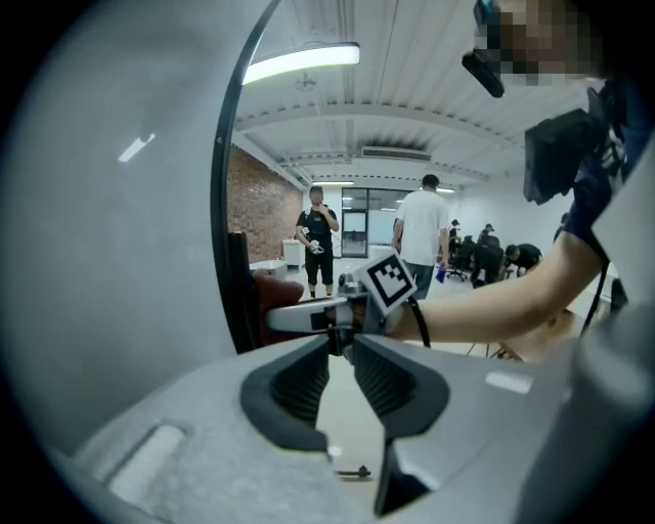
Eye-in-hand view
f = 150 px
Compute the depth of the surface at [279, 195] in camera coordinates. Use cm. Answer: 330.2 centimeters
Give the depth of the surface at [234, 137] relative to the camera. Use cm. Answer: 165.6 centimeters
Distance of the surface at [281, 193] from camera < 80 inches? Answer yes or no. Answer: No
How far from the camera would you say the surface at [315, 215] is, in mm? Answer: 1869 millimeters
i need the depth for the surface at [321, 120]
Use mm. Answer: 1900 millimeters
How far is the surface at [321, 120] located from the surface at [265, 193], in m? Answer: 1.631 meters
